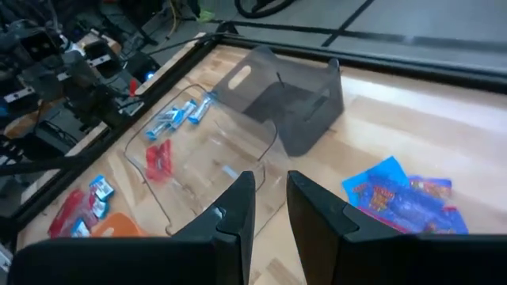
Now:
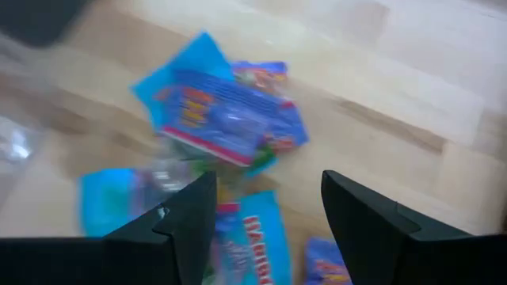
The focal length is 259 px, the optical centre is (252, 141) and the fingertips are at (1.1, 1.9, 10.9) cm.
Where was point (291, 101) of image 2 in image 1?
[453, 206]
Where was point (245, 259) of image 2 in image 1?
out of view
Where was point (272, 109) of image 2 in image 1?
[436, 208]
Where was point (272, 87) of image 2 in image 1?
[438, 195]
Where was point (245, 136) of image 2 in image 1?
[413, 221]
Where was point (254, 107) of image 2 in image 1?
[421, 203]
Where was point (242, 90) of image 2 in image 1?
[413, 191]
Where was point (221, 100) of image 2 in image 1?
[398, 196]
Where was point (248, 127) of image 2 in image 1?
[416, 215]
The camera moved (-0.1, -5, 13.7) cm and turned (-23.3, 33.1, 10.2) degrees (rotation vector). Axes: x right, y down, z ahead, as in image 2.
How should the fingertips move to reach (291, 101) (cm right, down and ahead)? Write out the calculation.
In image 1: (453, 206)
Lens distortion: small
Corrected for the turn = (453, 206) rotated by (23.3, -33.1, -10.2) degrees = (271, 77)
Disparity in y = 77 − 101 = -24 px
Pixels from centre = 77 − 141 = -64 px
Depth = (focal length × move down − pixels from centre × move ahead) / disparity = (259 × (-5) − (-64) × 13.7) / (-24) = (-1295 − (-876.8)) / (-24) = -418.2 / (-24) = 17.4 cm
Right of the camera = (x − centre x) × depth / focal length = (291 − 252) × 17.4 / 259 = 2.6 cm
Down from the camera = (y − centre y) × depth / focal length = (101 − 141) × 17.4 / 259 = -2.7 cm
From the fingertips = (right, down, depth) − fingertips = (2.6, -2.7, 17.4) − (1.1, 1.9, 10.9) = (1.5, -4.6, 6.5) cm
Would closing now pinch that exact spot? no
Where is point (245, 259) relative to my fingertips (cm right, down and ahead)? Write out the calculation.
In image 1: out of view, so can't triangulate
Estimated depth ≈ 16.0 cm
Right of the camera = (x − centre x) × depth / focal length = (245 − 252) × 16.0 / 259 = -0.4 cm
Down from the camera = (y − centre y) × depth / focal length = (259 − 141) × 16.0 / 259 = 7.3 cm
From the fingertips = (right, down, depth) − fingertips = (-0.4, 7.3, 16.0) − (1.1, 1.9, 10.9) = (-1.5, 5.4, 5.1) cm
Would closing now pinch that exact spot? no
